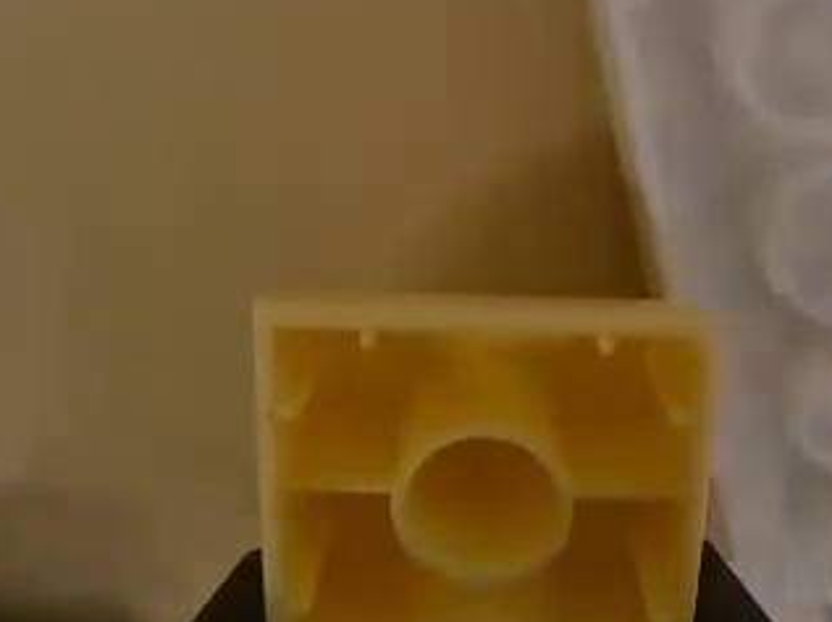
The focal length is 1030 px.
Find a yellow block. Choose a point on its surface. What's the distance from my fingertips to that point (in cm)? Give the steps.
Where the fingertips would meet: pixel (474, 607), depth ≈ 9.5 cm
Yellow block: pixel (486, 607), depth ≈ 7.1 cm
Forward = object depth - fingertip depth = 7.1 - 9.5 = -2.4 cm
Right of the fingertips ≈ 0.1 cm
Down from the fingertips ≈ -0.9 cm
Total distance = √(forward² + right² + down²) = √((-2.4)² + 0.1² + (-0.9)²) = 2.6 cm
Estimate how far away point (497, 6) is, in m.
0.09
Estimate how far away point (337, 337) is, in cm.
7.1
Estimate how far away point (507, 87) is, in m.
0.10
